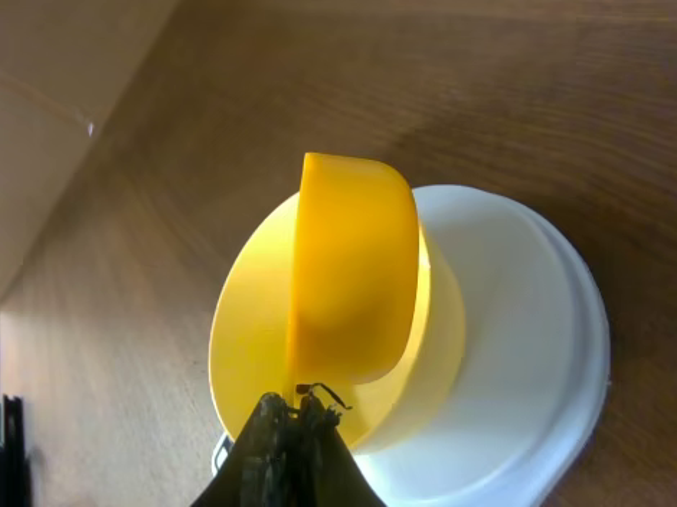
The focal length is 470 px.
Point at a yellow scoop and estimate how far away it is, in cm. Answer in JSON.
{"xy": [355, 242], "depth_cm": 10.8}
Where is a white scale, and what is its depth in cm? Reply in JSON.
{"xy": [490, 455], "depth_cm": 16.2}
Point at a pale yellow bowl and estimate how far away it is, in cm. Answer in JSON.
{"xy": [396, 401], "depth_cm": 14.4}
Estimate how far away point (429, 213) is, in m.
0.218
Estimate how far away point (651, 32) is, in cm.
22.1
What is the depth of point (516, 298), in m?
0.175
